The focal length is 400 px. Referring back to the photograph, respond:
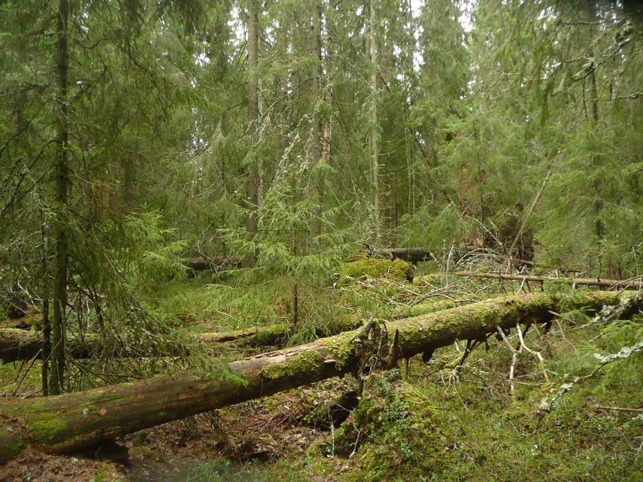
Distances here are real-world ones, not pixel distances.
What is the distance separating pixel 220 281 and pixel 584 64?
34.1ft

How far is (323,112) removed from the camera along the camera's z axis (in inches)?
334

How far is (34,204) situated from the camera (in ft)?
11.3

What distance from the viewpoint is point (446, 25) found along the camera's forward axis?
17.8 metres

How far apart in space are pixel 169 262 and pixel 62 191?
501cm

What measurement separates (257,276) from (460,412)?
125 inches

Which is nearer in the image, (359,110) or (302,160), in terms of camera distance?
(302,160)

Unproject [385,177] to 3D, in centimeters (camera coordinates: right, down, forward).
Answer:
(321, -318, 2033)

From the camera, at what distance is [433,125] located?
59.3 ft

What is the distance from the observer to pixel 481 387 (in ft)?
17.8

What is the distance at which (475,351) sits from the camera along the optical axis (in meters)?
6.96

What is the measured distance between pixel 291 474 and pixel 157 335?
1.92 metres

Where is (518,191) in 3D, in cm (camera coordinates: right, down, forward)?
(612, -153, 1253)

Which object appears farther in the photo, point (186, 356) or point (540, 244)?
point (540, 244)

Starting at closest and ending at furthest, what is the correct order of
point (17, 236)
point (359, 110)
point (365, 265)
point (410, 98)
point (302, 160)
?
1. point (17, 236)
2. point (302, 160)
3. point (365, 265)
4. point (359, 110)
5. point (410, 98)

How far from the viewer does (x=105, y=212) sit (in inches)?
149

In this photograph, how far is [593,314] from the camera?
6410mm

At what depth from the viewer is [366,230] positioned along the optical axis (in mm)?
9797

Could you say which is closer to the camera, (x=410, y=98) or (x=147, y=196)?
(x=147, y=196)

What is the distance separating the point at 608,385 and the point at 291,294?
4.03 metres

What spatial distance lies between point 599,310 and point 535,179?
5762 millimetres

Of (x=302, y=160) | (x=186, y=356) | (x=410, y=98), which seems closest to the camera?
(x=186, y=356)

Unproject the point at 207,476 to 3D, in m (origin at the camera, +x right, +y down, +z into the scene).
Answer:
(-1.16, 2.38, 4.09)
